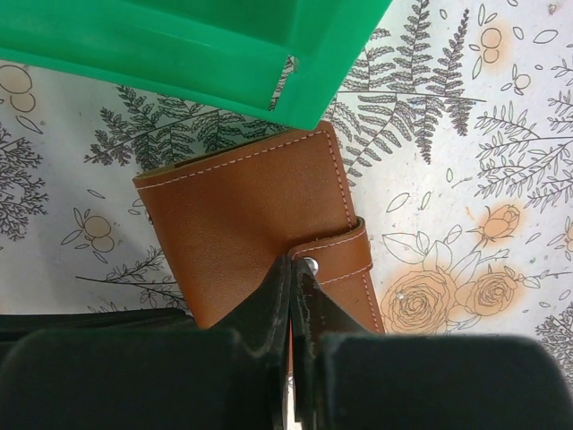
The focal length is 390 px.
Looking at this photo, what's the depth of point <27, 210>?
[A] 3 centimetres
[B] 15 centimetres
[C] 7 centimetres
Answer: [B]
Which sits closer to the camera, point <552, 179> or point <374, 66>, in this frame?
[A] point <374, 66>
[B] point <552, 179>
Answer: [A]
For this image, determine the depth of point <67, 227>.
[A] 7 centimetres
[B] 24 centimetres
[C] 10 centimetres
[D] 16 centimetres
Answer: [D]
